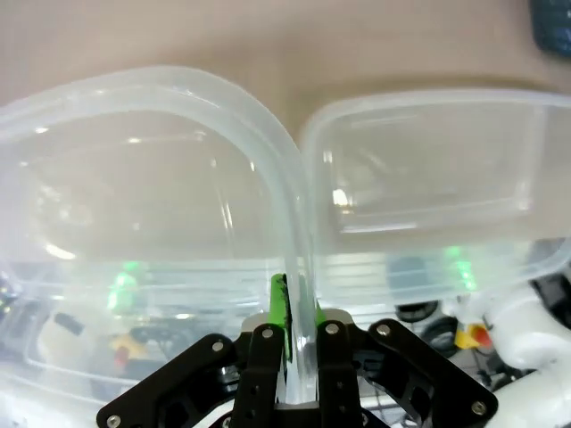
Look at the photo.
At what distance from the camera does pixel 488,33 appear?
25.4 centimetres or so.
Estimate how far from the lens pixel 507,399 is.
Estimated at 36.7 centimetres.
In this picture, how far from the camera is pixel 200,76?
It's about 30.3 centimetres away.
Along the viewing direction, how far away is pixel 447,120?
I'd estimate 31.3 centimetres.
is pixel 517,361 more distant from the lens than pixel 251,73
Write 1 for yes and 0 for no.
1
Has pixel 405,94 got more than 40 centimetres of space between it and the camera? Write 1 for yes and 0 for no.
0
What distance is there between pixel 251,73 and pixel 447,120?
Approximately 21.7 centimetres.
